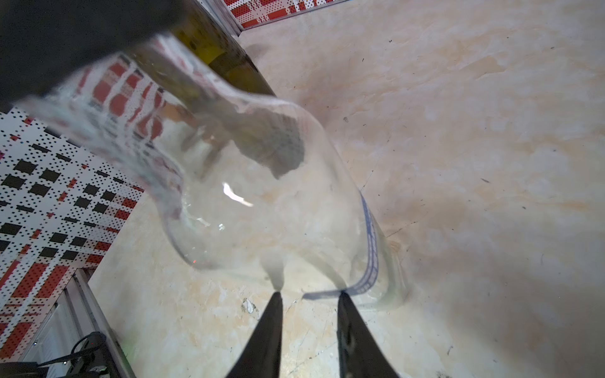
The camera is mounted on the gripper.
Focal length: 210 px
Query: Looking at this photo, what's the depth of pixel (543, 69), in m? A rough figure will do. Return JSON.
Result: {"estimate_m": 0.22}
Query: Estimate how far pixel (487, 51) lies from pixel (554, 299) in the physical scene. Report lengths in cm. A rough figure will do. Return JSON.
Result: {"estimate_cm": 26}
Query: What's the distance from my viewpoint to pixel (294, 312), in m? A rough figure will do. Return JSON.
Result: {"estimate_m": 0.24}
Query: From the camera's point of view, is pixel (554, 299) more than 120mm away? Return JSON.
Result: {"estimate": true}
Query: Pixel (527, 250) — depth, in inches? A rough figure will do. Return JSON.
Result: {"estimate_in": 7}
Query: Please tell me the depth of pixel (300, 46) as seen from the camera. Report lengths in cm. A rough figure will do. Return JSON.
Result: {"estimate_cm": 46}
